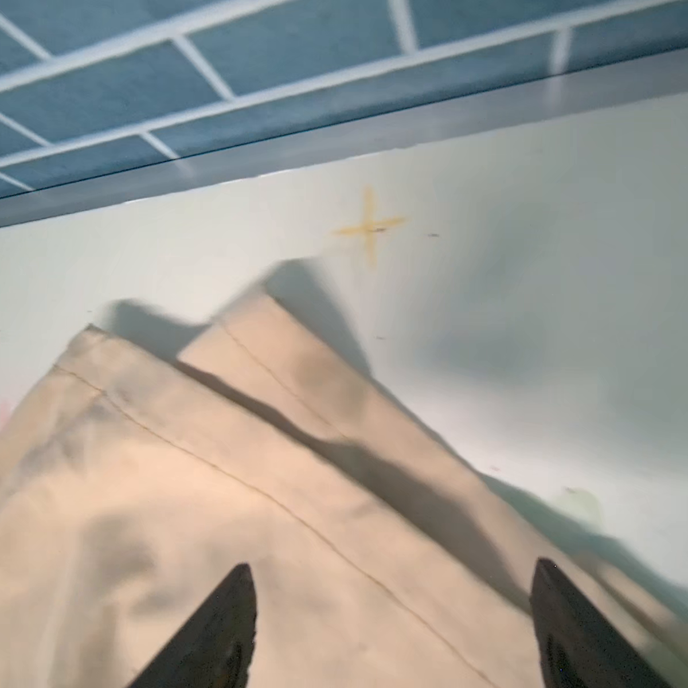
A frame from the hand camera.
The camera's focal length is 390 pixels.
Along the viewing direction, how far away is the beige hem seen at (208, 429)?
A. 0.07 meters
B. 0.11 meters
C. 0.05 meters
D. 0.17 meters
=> D
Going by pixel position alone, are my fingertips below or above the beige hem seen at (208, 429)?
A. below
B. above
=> A
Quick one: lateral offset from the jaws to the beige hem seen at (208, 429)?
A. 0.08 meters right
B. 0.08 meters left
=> B
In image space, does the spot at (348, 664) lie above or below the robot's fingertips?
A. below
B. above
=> A
